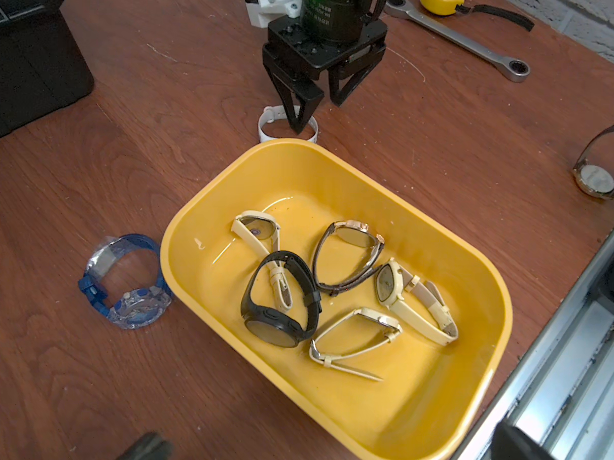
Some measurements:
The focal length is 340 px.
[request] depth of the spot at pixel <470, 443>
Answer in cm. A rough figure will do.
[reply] 25
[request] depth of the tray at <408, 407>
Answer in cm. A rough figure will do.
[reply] 25
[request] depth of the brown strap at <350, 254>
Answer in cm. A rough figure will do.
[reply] 32
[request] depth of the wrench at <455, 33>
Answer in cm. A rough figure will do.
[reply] 48
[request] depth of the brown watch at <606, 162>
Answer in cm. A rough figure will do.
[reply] 38
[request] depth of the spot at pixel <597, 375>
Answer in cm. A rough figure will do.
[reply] 27
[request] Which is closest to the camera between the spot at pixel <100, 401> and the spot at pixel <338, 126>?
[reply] spot at pixel <100, 401>
